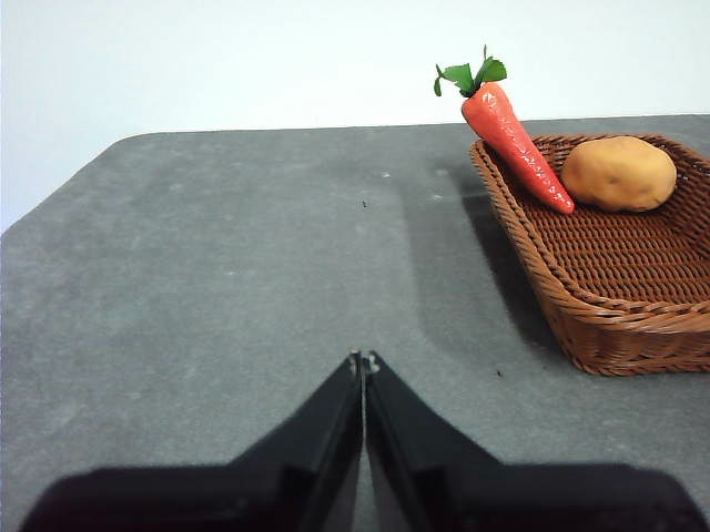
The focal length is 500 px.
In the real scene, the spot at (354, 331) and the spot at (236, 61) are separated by 51 cm, point to point.
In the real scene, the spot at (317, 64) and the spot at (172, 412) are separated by 55 cm, point to point.
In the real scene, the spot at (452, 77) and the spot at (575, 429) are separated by 33 cm, point to point.
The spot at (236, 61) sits 69 cm from the camera.
